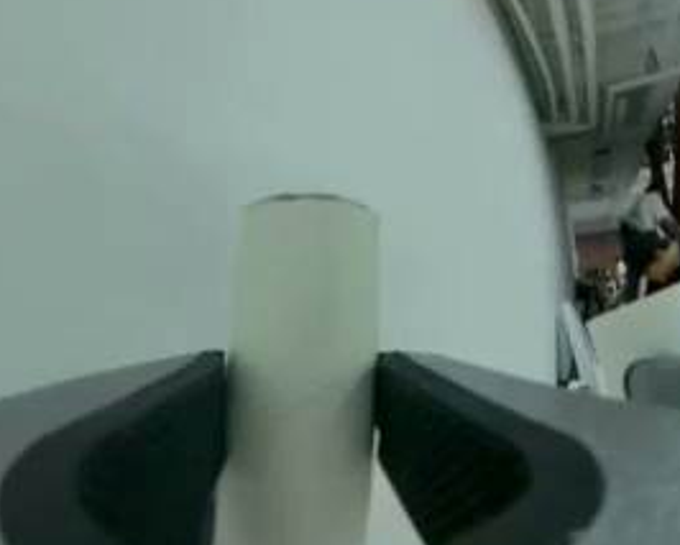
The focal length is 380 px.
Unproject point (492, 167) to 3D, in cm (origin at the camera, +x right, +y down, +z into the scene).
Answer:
(41.7, -26.8, 98.7)

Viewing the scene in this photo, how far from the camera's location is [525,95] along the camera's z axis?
2.174m

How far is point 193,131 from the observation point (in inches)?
8.81

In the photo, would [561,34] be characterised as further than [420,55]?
Yes

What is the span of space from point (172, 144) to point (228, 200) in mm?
55

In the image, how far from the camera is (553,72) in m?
2.365

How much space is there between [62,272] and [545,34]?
2670 mm

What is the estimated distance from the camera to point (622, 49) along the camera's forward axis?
93.72 inches

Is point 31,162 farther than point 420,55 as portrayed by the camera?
No

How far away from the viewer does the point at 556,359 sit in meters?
2.089

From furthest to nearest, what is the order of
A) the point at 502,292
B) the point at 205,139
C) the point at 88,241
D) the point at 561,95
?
1. the point at 561,95
2. the point at 502,292
3. the point at 205,139
4. the point at 88,241

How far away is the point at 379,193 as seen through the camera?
1.430 ft

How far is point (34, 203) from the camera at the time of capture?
5.85 inches

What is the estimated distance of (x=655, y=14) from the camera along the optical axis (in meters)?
1.915

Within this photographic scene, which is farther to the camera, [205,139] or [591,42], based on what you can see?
[591,42]

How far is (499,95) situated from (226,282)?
1407 mm

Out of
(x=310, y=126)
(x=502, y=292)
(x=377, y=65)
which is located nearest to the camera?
(x=310, y=126)

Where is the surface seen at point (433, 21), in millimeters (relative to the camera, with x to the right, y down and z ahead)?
(212, -523, 697)

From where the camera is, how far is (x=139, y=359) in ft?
0.650

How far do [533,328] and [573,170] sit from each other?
13.911 feet

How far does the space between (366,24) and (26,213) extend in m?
0.459

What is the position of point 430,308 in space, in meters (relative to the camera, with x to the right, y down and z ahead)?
(0.127, 0.052, 0.552)
